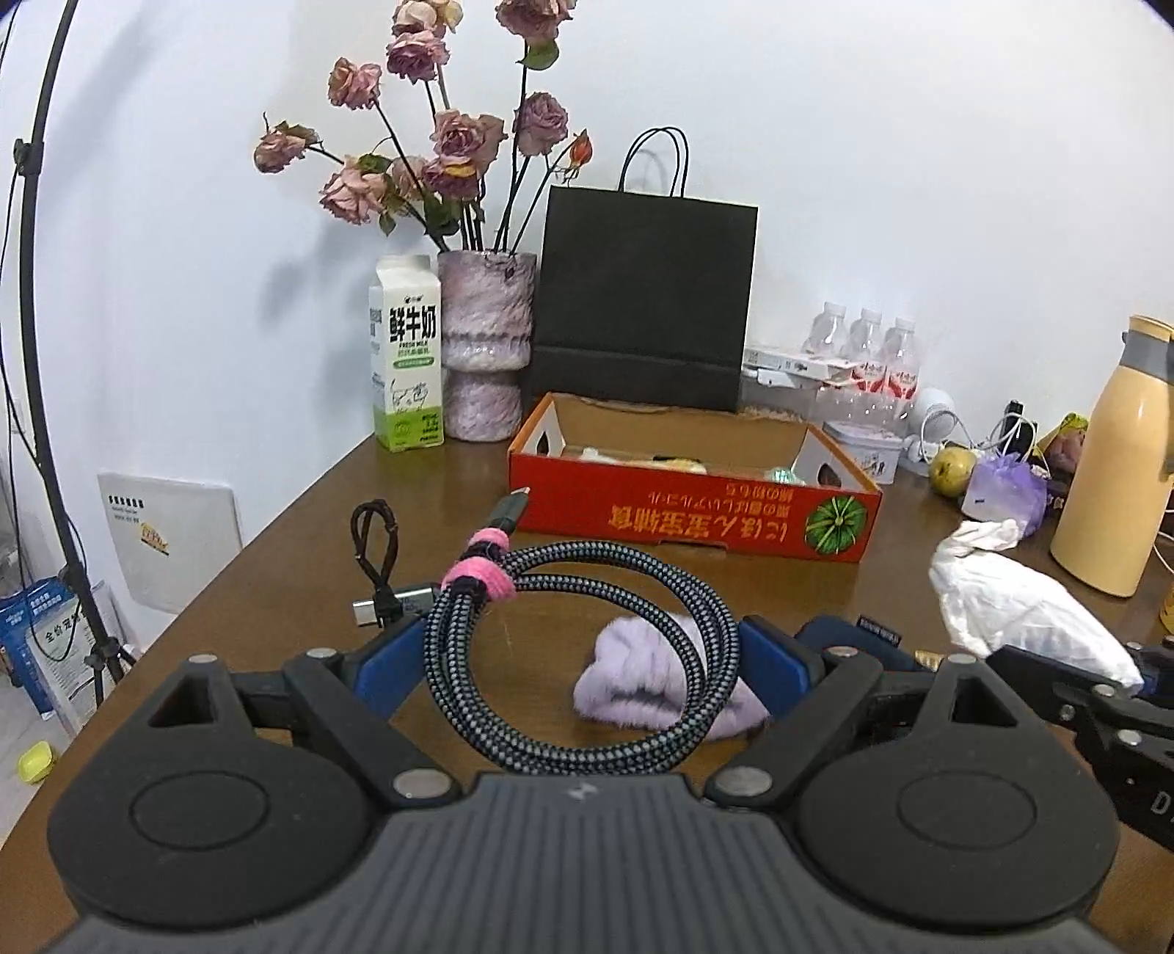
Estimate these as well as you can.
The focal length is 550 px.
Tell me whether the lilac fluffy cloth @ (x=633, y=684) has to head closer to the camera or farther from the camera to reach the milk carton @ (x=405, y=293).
farther
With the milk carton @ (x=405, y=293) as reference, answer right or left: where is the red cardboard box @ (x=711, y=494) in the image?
right
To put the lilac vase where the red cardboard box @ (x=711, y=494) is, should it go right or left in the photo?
right
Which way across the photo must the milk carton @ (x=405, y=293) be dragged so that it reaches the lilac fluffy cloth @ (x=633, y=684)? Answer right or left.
right
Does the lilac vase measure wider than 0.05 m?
Yes.
